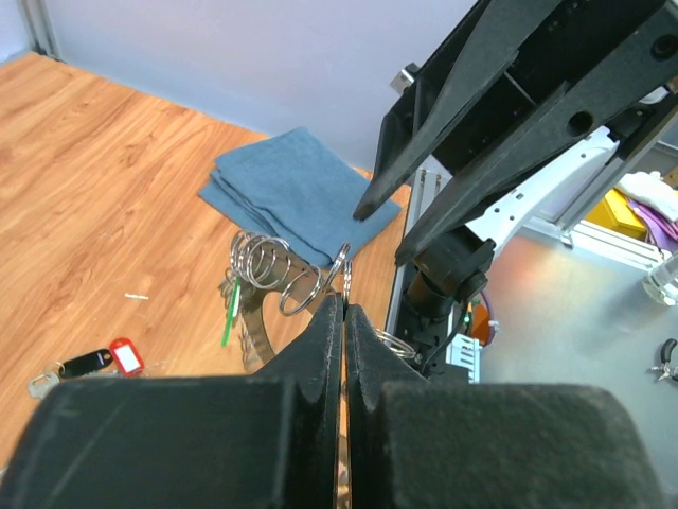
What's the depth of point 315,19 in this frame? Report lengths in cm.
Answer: 63.4 cm
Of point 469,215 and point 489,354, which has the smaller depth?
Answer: Point 469,215
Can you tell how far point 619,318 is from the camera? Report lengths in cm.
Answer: 66.4 cm
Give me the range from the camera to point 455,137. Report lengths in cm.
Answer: 19.1 cm
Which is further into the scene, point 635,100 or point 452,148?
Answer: Point 452,148
